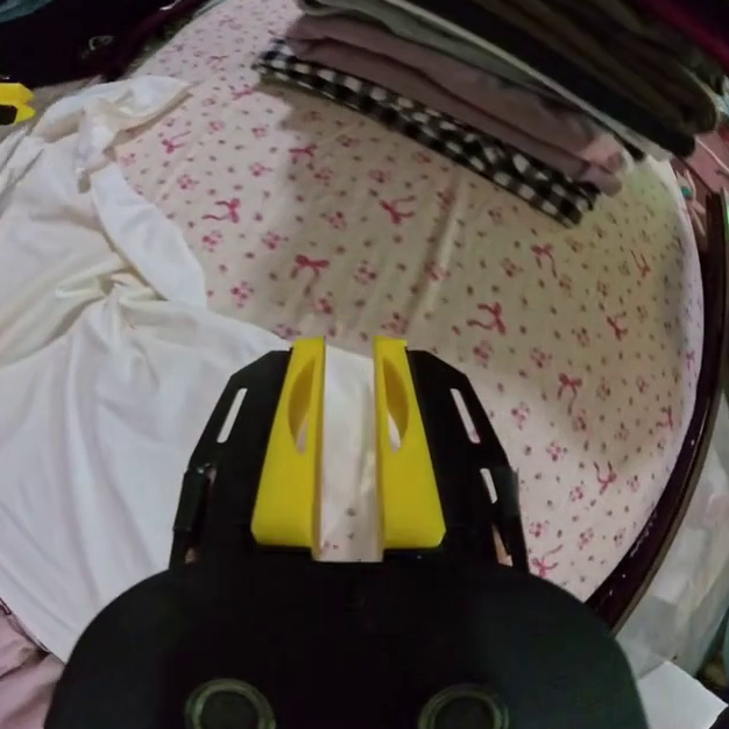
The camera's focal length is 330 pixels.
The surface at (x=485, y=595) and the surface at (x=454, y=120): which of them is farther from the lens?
The surface at (x=454, y=120).
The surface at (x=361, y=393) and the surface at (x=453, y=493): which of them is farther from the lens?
The surface at (x=361, y=393).
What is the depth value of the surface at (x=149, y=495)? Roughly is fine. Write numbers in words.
Eighteen centimetres.
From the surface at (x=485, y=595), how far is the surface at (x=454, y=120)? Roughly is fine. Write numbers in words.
Twenty-eight centimetres.
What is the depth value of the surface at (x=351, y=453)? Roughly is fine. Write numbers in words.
Twenty centimetres.
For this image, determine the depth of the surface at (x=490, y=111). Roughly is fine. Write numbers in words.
Eighteen centimetres.
